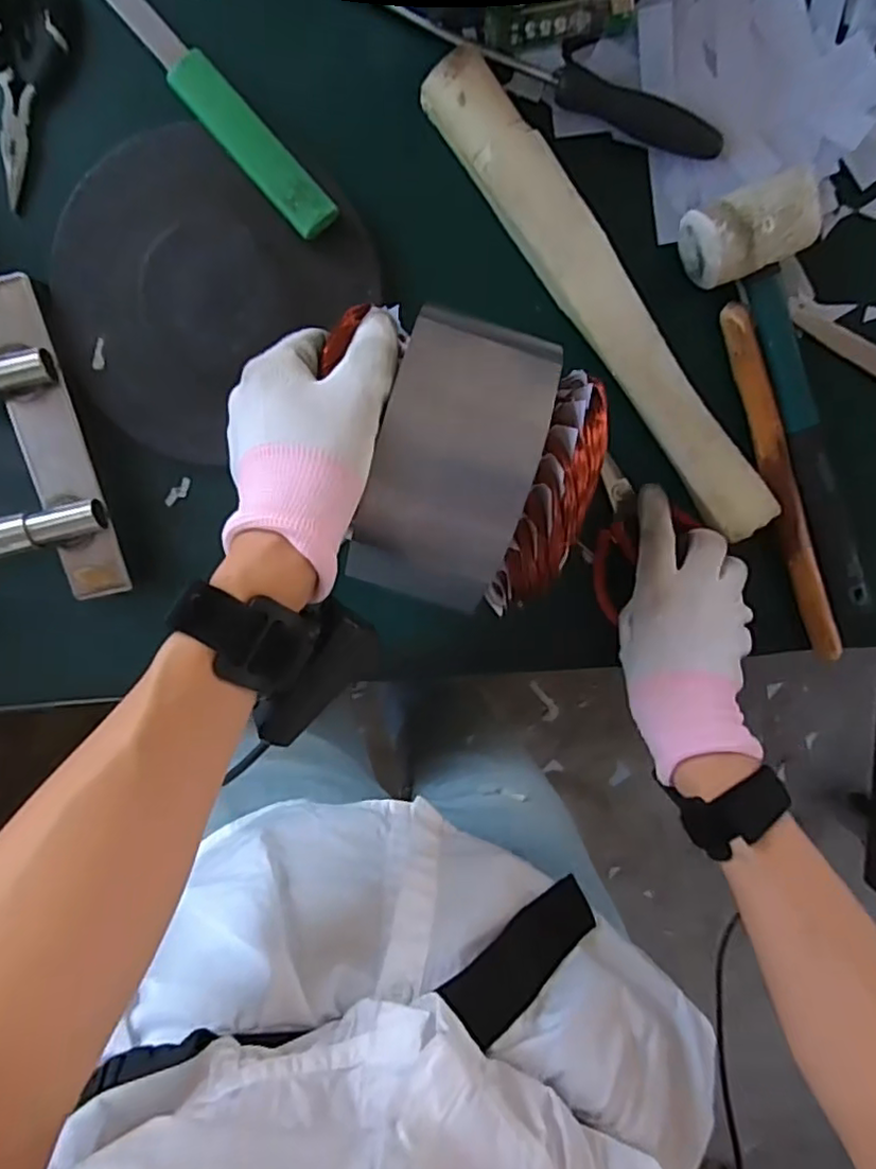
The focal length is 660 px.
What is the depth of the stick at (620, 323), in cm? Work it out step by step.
Endpoints: (440, 62), (761, 529)
Actual size: about 34.5 cm
Apparent size = sqrt((761 - 440)^2 + (529 - 62)^2) = 567 px
Distance from the camera = focal length * actual size / apparent size = 660 * 34.5 / 567 = 40.2 cm
